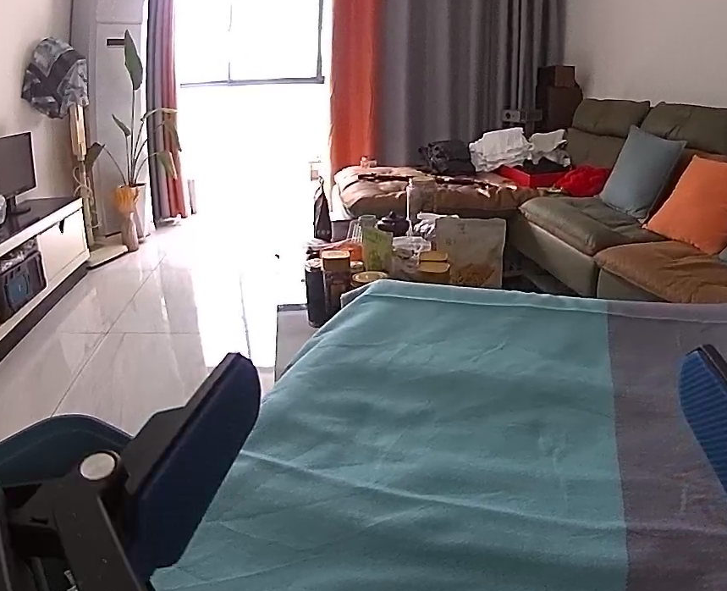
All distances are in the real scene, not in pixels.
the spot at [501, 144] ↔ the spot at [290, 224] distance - 1.40 meters
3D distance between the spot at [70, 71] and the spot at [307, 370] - 2.84 meters
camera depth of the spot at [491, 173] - 2.63 meters
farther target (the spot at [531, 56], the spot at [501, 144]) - the spot at [531, 56]
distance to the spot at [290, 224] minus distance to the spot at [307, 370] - 2.95 meters
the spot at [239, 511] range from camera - 0.22 meters
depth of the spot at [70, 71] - 2.35 meters
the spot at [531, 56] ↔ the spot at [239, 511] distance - 3.61 meters
